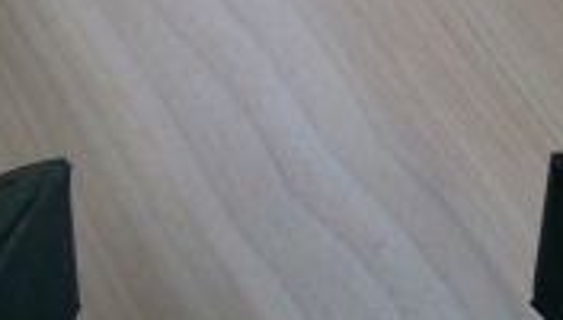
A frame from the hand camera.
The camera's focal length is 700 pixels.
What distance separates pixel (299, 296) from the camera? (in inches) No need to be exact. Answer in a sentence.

In this image, the depth of pixel (299, 296) is roughly 6 in.

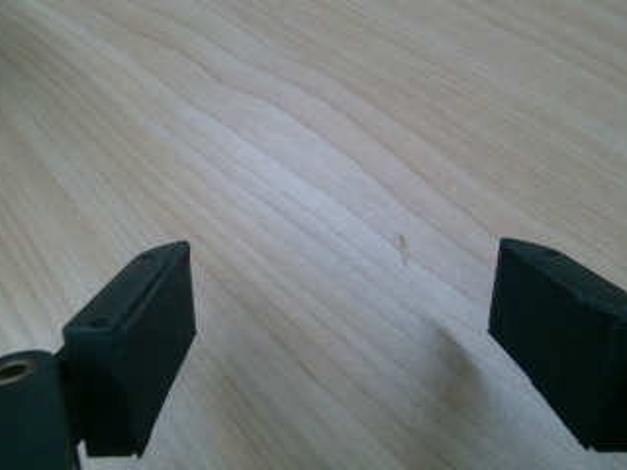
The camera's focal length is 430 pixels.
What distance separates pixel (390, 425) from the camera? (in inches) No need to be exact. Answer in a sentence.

In this image, the depth of pixel (390, 425) is roughly 4 in.

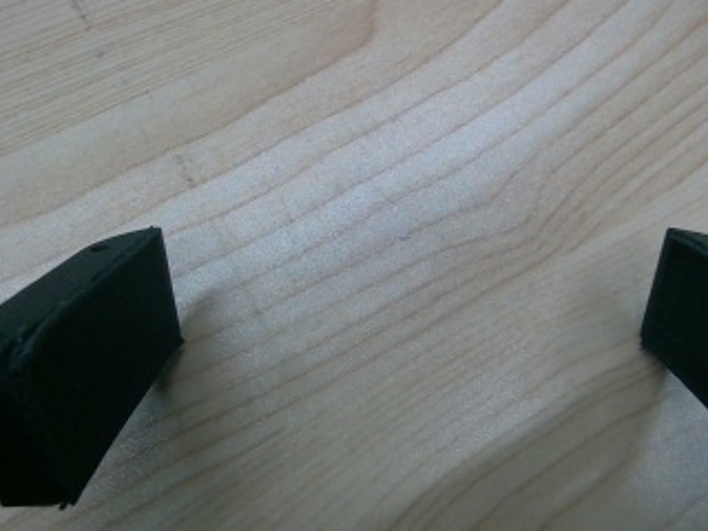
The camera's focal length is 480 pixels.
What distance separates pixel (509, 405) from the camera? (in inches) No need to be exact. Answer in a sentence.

In this image, the depth of pixel (509, 405) is roughly 4 in.

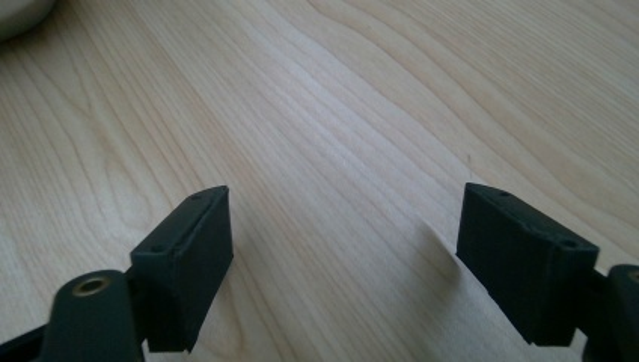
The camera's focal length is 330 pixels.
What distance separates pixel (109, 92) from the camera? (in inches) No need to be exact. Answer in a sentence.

In this image, the depth of pixel (109, 92) is roughly 5 in.

